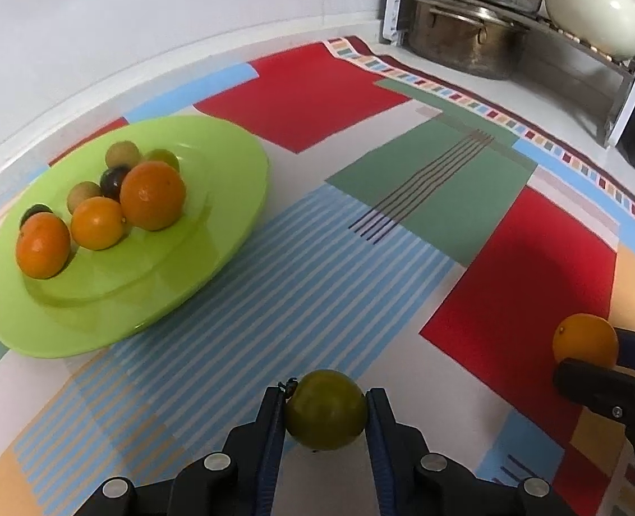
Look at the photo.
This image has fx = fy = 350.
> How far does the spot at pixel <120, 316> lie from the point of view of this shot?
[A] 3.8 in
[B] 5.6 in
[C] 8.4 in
B
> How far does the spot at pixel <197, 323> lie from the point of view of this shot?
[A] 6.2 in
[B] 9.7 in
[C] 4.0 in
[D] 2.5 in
A
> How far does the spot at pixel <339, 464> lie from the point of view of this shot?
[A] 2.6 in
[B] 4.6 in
B
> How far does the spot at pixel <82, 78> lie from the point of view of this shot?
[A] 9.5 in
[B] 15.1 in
A
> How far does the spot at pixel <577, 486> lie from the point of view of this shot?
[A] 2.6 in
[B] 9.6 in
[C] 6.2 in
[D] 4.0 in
D
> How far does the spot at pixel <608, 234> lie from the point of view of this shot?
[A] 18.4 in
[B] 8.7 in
B
